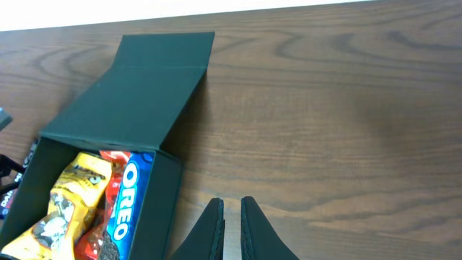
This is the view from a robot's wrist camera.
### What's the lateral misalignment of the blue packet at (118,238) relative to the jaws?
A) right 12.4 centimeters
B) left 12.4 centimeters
B) left 12.4 centimeters

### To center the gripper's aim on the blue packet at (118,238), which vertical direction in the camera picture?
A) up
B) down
B) down

